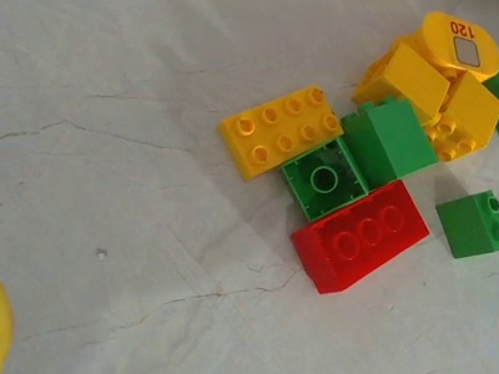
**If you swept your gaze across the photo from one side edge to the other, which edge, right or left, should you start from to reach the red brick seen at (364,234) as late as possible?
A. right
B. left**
B. left

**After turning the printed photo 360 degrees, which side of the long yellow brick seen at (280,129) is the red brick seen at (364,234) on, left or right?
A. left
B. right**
B. right

